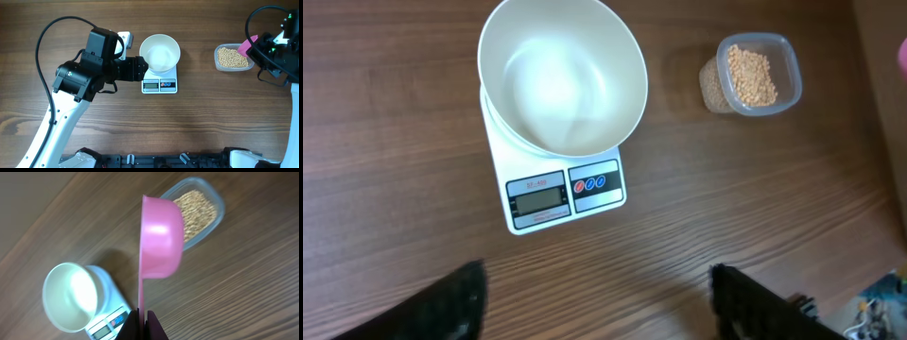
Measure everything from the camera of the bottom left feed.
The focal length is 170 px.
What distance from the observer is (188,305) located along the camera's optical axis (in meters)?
0.407

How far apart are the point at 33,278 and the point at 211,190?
62.4 cm

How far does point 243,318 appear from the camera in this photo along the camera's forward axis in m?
0.369

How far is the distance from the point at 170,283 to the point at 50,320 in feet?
1.416

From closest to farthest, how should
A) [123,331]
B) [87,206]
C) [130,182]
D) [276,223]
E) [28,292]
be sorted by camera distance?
[123,331] → [276,223] → [130,182] → [87,206] → [28,292]

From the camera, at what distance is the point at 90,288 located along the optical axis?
1.497 feet

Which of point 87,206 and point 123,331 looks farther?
point 87,206

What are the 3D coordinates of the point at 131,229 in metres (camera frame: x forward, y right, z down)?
(0.459, -0.050, -0.072)

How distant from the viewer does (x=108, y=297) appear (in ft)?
1.407

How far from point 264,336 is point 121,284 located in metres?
0.346

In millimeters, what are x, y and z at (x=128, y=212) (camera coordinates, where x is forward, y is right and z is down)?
(463, -59, -120)

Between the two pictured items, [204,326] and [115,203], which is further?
[115,203]

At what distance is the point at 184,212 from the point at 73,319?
0.385 meters

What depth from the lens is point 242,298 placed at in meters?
0.370

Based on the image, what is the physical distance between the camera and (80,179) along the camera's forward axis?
52.0cm

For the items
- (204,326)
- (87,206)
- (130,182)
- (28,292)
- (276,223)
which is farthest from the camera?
(28,292)

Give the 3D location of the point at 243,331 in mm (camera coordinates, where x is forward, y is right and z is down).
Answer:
(369, 202, 162)

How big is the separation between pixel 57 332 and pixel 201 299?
471mm

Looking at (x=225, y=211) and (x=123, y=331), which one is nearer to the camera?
(x=123, y=331)

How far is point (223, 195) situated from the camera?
0.386 metres

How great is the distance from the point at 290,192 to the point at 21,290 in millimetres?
834

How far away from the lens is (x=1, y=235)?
54.6 centimetres

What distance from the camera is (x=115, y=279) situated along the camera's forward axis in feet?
1.546
